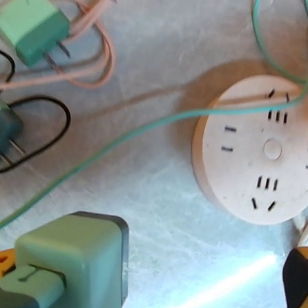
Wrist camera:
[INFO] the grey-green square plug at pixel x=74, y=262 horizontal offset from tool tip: Left 2.4 centimetres
